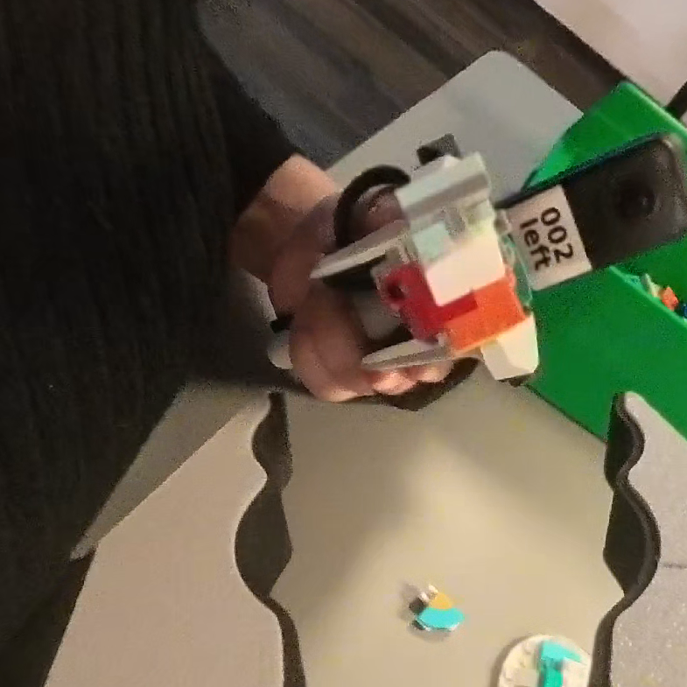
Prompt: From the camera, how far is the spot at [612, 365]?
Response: 37.2 cm

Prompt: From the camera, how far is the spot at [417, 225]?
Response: 13.1 cm

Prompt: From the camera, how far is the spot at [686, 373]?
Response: 35.0 cm

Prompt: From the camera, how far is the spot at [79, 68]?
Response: 18.7 cm

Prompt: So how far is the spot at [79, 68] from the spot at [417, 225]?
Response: 9.9 cm

